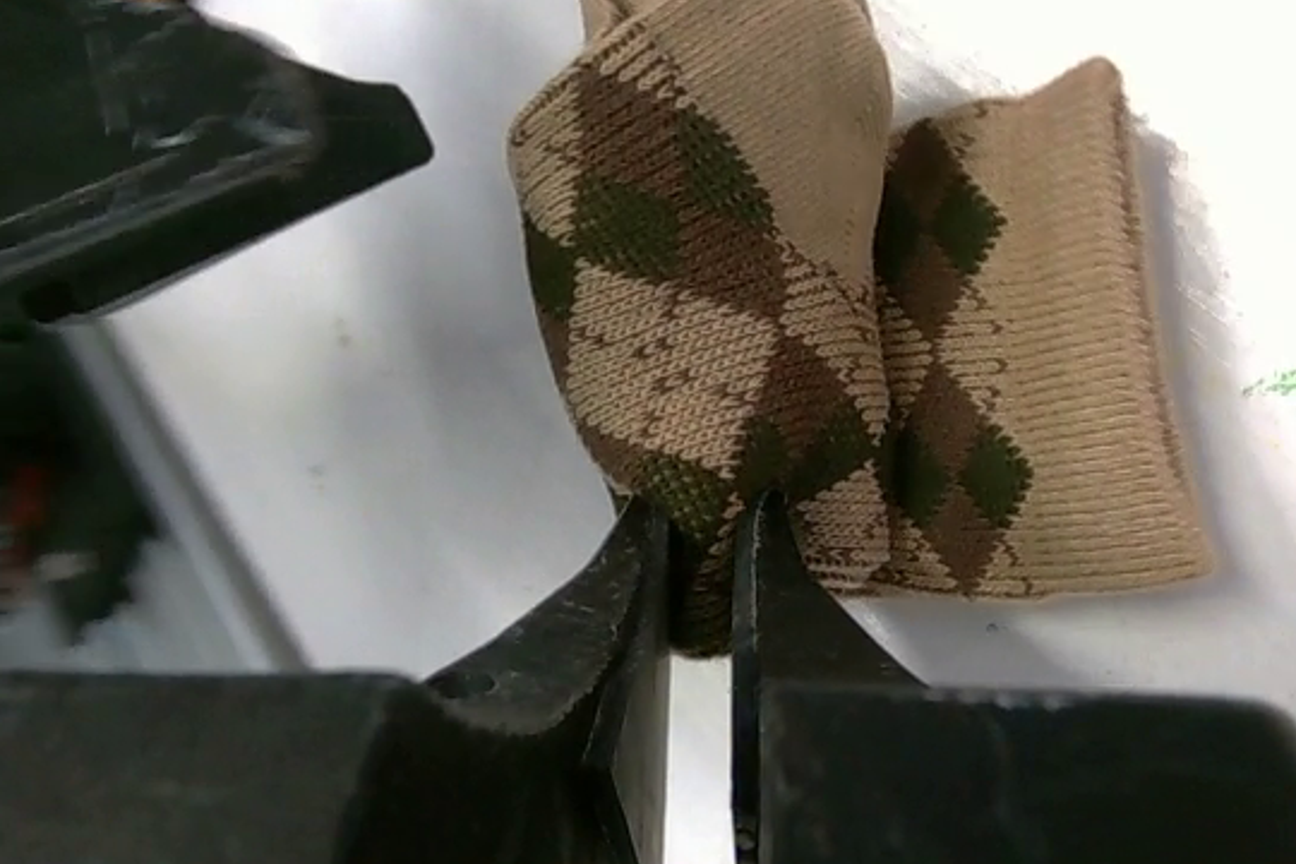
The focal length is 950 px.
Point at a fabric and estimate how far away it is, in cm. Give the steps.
Location: (814, 306)
Opposite edges: (538, 311), (1137, 199)
Apparent size = √((1137 − 538)² + (311 − 199)²) = 609 px
Real size ≈ 8.5 cm
Depth = focal length × real size / apparent size = 950 × 8.5 / 609 = 13.3 cm
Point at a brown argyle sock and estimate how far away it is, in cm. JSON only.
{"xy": [697, 166], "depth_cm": 12.3}
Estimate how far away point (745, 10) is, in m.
0.121
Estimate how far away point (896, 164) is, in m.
0.153
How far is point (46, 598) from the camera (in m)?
0.360
